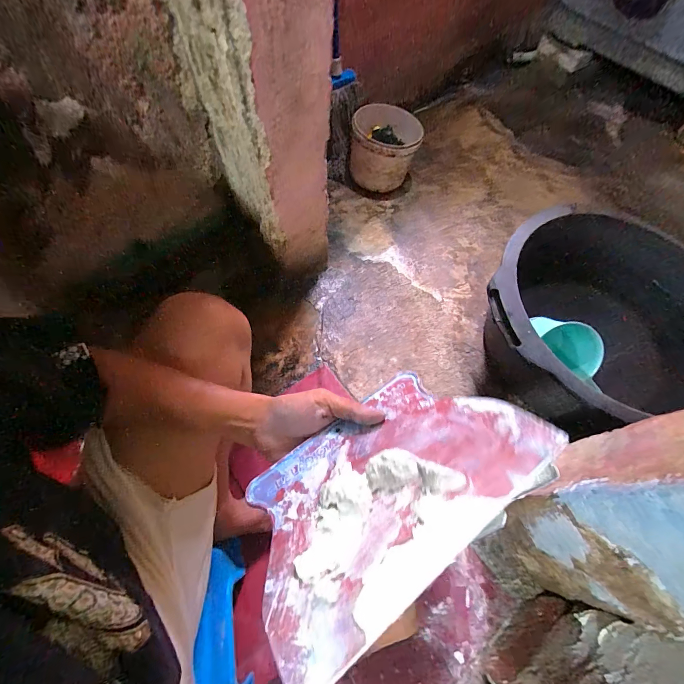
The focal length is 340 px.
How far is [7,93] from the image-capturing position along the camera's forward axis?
492 millimetres

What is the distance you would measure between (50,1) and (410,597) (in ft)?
2.444

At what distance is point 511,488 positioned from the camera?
20.7 centimetres

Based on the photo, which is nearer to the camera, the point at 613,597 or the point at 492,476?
the point at 492,476

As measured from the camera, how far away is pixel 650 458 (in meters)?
0.332

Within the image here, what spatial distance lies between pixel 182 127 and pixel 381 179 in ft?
1.969

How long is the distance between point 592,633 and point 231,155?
972mm

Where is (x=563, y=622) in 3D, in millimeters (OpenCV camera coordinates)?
(333, 422, 509)

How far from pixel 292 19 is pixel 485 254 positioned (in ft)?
2.616

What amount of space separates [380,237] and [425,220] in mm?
179

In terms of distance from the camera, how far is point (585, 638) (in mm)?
458

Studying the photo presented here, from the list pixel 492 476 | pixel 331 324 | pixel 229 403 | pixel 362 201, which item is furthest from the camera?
pixel 362 201

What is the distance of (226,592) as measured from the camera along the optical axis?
0.559 m

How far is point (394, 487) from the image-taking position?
0.755ft

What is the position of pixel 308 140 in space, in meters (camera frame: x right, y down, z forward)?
(-0.060, -0.366, 0.614)

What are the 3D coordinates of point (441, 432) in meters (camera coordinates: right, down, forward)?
(0.076, 0.068, 0.256)

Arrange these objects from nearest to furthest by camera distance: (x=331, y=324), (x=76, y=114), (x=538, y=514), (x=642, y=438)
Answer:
1. (x=642, y=438)
2. (x=538, y=514)
3. (x=76, y=114)
4. (x=331, y=324)

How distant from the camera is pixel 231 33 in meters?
0.429

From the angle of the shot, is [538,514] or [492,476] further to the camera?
[538,514]

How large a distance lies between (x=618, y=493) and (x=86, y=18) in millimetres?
874

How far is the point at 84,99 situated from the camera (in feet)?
1.797

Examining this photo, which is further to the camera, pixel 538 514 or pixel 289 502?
pixel 538 514

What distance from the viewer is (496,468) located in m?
0.219
